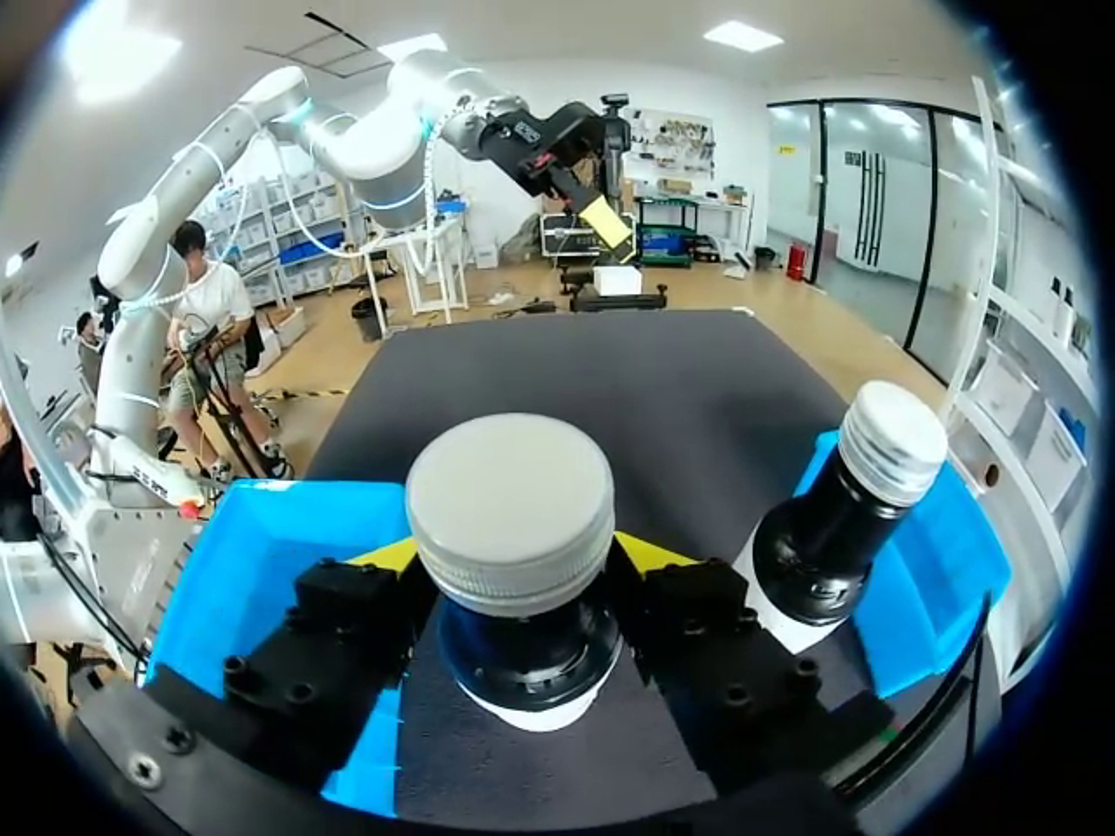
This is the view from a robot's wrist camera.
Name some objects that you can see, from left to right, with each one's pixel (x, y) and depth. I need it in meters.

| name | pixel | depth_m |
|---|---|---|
| white box | [291, 330] | 2.498 |
| white storage bin | [316, 277] | 3.510 |
| black trash can | [363, 312] | 2.223 |
| white box | [486, 255] | 3.692 |
| tool pegboard | [683, 145] | 3.191 |
| black trash can | [765, 256] | 3.401 |
| red fire extinguisher | [795, 267] | 3.255 |

